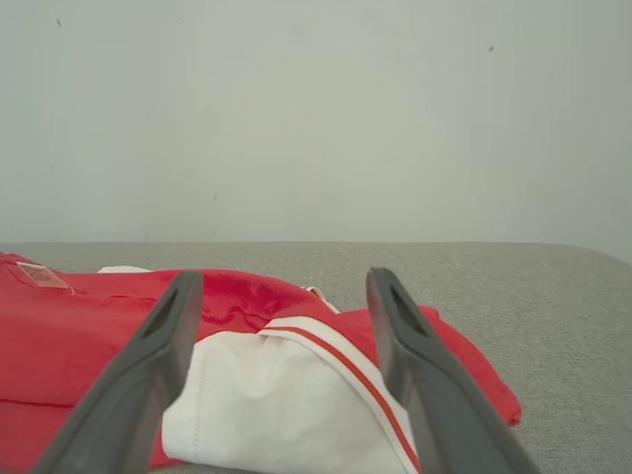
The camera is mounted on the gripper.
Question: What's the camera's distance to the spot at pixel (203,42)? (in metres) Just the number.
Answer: 0.571

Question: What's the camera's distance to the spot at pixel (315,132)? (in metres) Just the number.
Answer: 0.617

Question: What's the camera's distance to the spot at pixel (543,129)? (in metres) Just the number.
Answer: 0.619

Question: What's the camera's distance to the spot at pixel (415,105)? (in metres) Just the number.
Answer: 0.605

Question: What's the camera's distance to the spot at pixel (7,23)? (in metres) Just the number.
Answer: 0.556

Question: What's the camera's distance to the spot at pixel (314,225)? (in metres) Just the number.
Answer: 0.670

